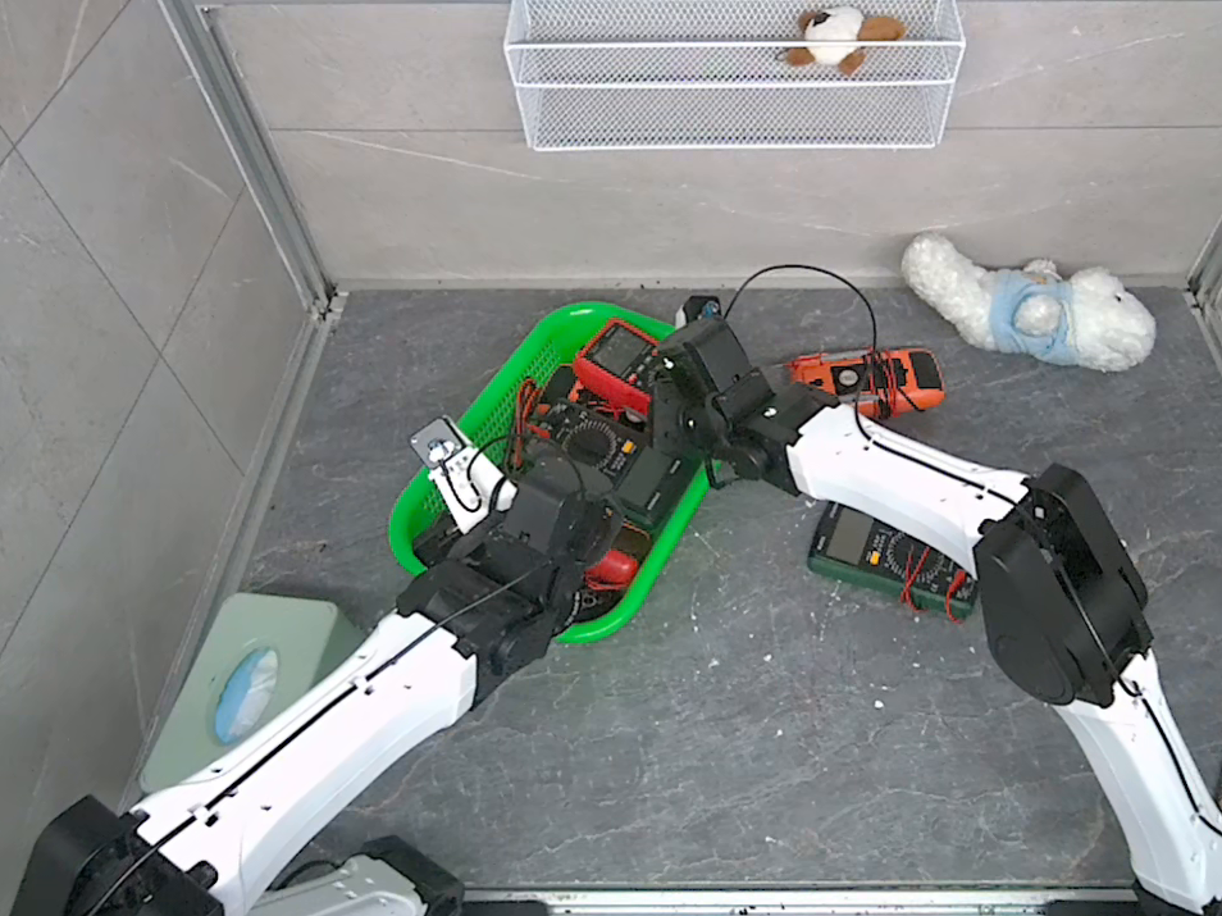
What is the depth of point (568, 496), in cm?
61.8
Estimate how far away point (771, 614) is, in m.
0.939
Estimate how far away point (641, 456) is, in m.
0.958
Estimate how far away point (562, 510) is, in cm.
62.0
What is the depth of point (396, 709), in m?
0.514
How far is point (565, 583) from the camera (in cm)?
65.1
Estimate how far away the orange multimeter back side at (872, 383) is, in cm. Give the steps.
True size: about 17.4 cm
Endpoints: (798, 383), (947, 383)
Apparent size = 947 - 798 = 149 px
Focal length: about 930 px
Depth = focal length * true size / apparent size = 930 * 17.4 / 149 = 108.6 cm
